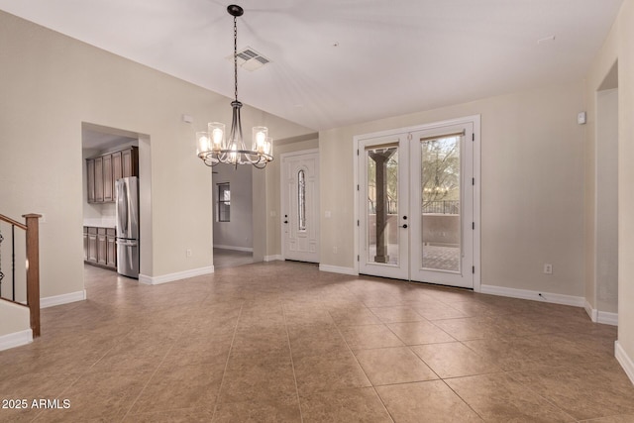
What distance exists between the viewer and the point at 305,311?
3572 millimetres

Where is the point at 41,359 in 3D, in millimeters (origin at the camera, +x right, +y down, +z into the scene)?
(-2247, 1202, 2441)

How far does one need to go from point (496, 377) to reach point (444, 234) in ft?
8.89

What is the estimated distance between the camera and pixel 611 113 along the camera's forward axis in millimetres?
3055

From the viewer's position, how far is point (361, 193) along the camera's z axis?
17.8 feet

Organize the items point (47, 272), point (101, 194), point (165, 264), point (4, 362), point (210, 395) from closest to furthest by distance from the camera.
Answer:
point (210, 395) < point (4, 362) < point (47, 272) < point (165, 264) < point (101, 194)

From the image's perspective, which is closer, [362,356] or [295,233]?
[362,356]

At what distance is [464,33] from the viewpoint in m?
2.63

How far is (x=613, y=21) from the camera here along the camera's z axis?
8.04ft

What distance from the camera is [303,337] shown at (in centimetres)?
285

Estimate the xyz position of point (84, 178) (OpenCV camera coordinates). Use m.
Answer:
(-5.71, -0.80, 7.37)

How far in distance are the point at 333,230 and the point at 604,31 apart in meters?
4.34

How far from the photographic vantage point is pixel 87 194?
284 inches

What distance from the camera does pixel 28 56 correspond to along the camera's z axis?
366 centimetres

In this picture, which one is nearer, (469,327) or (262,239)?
(469,327)

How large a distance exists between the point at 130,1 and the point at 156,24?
28 cm

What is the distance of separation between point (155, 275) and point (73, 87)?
9.56ft

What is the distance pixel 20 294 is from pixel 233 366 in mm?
3196

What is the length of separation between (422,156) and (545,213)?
181 centimetres

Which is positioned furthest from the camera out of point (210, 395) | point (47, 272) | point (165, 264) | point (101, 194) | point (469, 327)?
point (101, 194)

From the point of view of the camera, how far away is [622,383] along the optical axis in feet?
6.76

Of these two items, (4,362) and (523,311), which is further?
(523,311)

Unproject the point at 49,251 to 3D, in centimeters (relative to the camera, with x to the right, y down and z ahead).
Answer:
(-344, 51, 385)
